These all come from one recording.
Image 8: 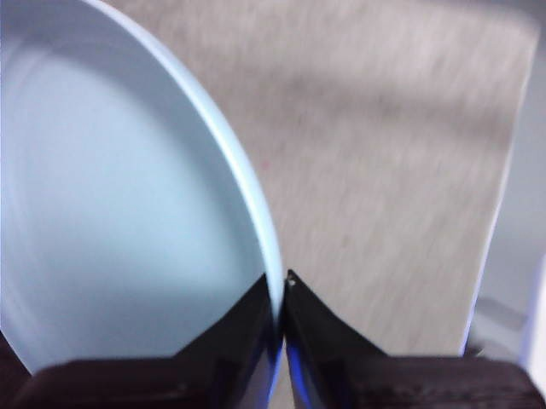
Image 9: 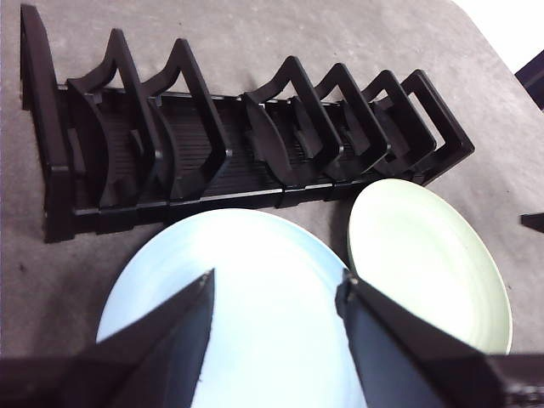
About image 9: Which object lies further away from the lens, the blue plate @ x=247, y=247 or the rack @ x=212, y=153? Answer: blue plate
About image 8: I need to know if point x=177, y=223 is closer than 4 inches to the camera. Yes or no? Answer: No.
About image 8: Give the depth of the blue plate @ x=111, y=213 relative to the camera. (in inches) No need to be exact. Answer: 6
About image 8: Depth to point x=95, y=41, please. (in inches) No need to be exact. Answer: 5
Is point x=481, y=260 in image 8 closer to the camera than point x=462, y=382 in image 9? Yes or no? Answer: No.
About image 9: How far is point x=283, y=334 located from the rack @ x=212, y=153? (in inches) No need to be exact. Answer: 6
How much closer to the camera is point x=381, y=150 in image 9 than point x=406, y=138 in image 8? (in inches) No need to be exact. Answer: 5
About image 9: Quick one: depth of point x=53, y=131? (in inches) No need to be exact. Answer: 8
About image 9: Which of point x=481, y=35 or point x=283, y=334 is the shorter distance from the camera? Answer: point x=283, y=334
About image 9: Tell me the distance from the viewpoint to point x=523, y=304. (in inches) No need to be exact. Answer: 18
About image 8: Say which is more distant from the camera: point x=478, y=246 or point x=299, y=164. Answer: point x=299, y=164
